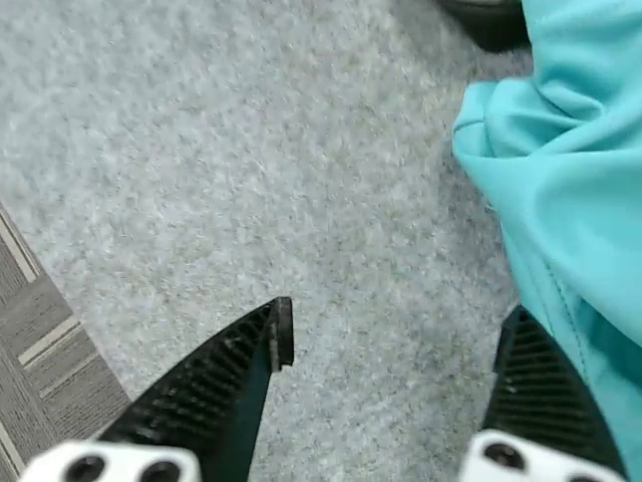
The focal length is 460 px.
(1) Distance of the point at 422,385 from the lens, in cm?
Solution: Approximately 19.1 cm.
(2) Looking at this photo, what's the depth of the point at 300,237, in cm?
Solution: Approximately 20.3 cm.
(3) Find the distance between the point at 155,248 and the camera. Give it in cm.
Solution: Looks like 21.8 cm.
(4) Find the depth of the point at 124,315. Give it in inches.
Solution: I'd estimate 8.7 in.
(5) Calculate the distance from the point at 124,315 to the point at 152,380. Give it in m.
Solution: I'd say 0.033 m.
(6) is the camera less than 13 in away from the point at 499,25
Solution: yes
